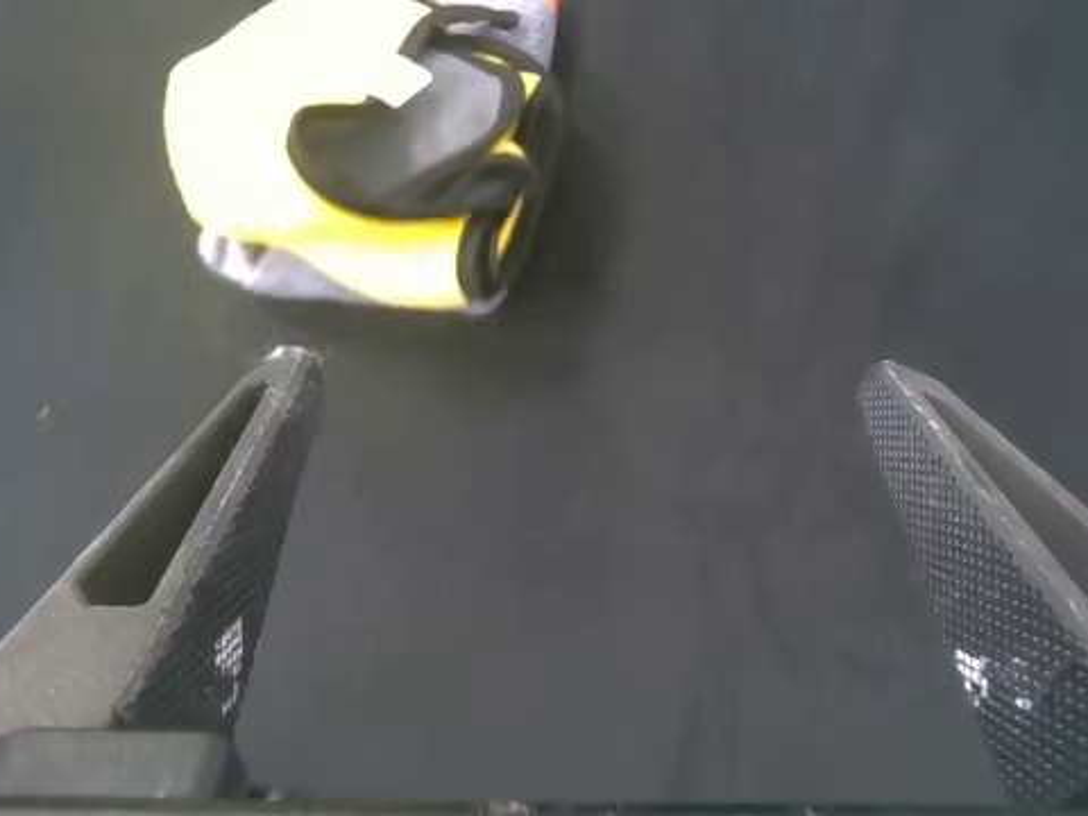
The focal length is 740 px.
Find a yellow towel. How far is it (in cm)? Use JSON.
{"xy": [309, 193], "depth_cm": 29.9}
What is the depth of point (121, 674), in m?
0.07
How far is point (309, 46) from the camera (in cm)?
32.2
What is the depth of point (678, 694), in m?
0.34
